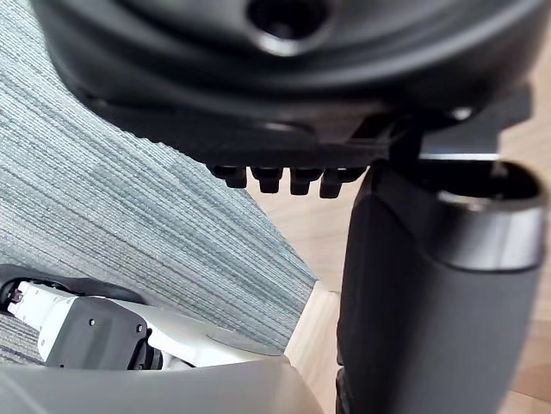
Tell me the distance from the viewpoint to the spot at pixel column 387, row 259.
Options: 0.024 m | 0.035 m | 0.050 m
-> 0.050 m
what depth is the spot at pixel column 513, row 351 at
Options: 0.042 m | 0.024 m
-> 0.042 m
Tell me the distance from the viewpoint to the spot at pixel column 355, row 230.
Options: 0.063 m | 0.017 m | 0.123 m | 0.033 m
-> 0.063 m
